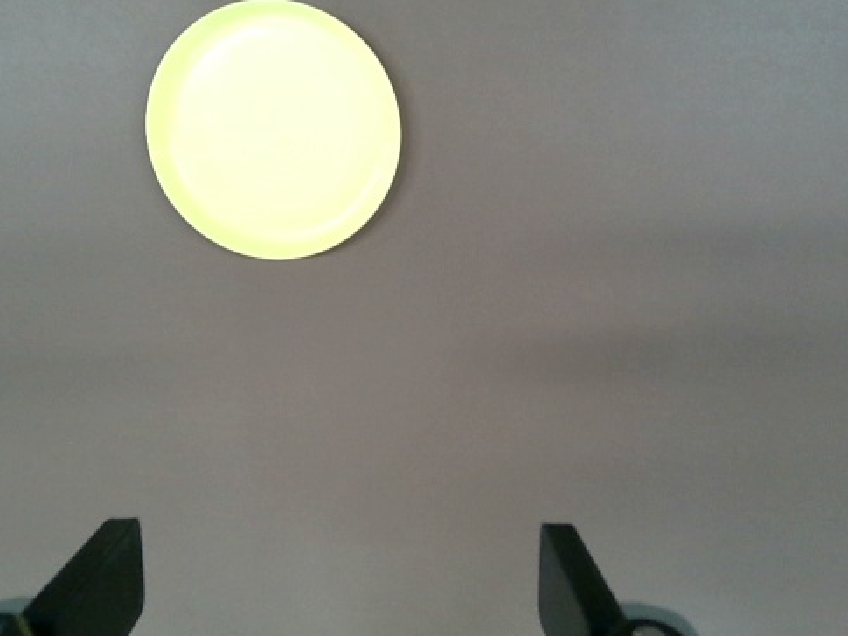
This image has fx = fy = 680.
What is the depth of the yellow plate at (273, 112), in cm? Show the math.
Physical span ≈ 18.5 cm
Opposite edges: (180, 36), (365, 221)
Span in pixels = √((365 − 180)² + (221 − 36)²) = 262 px
Depth = focal length × physical span / span in pixels = 680 × 18.5 / 262 = 48.0 cm
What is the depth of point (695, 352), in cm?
54.8
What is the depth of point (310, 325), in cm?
54.5
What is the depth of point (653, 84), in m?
0.493
